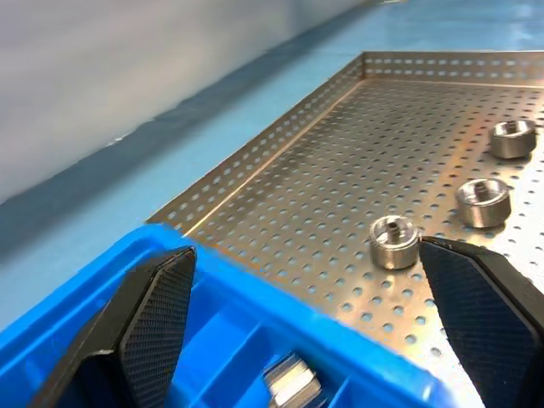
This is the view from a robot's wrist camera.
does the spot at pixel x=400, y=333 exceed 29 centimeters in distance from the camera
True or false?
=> false
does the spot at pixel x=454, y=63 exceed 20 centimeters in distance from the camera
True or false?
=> true
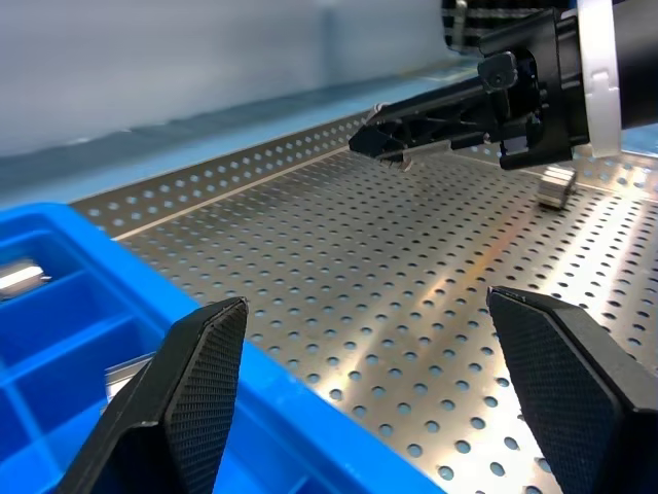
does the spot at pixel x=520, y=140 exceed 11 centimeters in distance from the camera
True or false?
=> true
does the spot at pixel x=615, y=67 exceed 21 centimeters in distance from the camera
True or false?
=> false
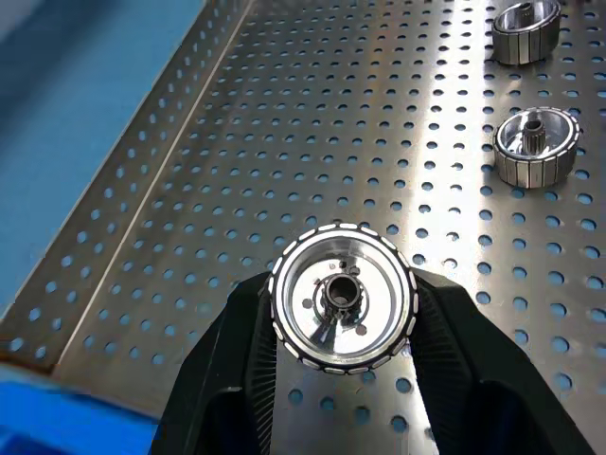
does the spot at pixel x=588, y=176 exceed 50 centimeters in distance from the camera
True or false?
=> false
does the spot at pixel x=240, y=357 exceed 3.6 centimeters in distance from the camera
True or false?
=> true
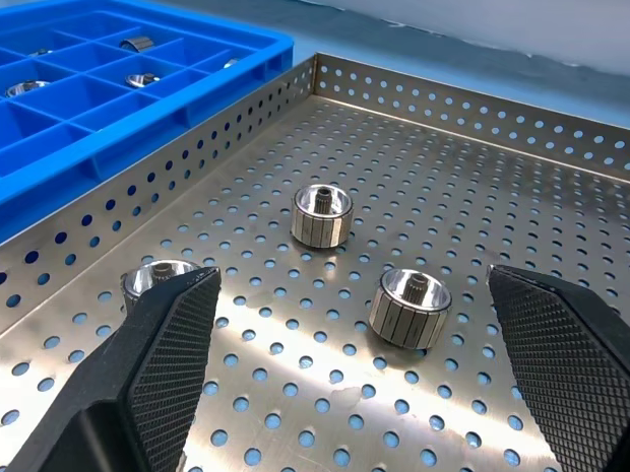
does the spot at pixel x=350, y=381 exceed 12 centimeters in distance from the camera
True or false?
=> true
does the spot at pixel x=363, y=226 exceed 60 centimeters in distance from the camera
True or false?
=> false
